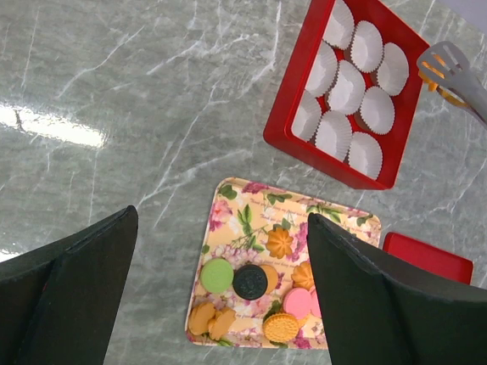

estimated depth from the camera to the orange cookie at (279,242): 454 mm
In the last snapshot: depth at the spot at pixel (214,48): 430 mm
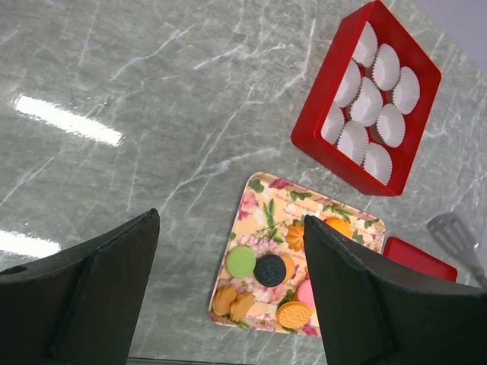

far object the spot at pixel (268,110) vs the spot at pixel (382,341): The spot at pixel (268,110)
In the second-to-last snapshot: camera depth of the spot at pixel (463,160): 667 mm
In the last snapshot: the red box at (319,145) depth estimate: 414 mm
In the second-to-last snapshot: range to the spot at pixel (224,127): 437 mm
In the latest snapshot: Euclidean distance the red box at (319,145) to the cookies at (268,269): 187 mm
